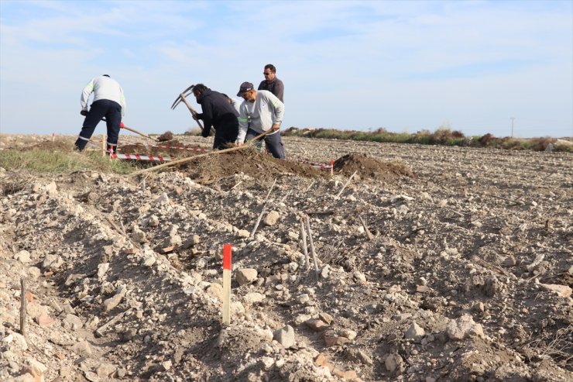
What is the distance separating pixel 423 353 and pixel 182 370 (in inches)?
55.4

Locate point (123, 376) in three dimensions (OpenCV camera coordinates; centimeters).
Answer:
(-92, 105, 396)

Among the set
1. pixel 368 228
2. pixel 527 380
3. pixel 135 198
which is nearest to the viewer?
pixel 527 380

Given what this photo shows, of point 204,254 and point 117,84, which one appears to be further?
point 117,84

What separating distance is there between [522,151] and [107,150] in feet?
35.8

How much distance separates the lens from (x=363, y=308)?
4777 millimetres

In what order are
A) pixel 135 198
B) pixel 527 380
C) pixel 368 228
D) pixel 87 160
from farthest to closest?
pixel 87 160, pixel 135 198, pixel 368 228, pixel 527 380

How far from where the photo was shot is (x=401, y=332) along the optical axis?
4.36 meters

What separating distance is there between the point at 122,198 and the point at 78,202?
1.67 ft

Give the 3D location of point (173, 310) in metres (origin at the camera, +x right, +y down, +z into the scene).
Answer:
(-0.74, 0.78, 4.59)

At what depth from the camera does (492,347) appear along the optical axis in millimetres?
4016

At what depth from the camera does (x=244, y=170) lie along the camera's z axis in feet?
31.9

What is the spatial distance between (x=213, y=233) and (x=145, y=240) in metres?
0.62

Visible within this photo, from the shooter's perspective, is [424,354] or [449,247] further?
[449,247]

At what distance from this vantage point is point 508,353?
3.99 m

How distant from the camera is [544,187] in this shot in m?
9.81

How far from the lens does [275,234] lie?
6.58 m

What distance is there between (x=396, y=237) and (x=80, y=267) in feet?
9.09

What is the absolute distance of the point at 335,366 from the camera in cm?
409

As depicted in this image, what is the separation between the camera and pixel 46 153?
10.0 m

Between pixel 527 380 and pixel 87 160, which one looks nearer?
pixel 527 380

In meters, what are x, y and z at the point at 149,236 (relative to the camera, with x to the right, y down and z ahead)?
(-1.30, 0.43, 6.63)

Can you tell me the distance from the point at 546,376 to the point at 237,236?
3.26 metres
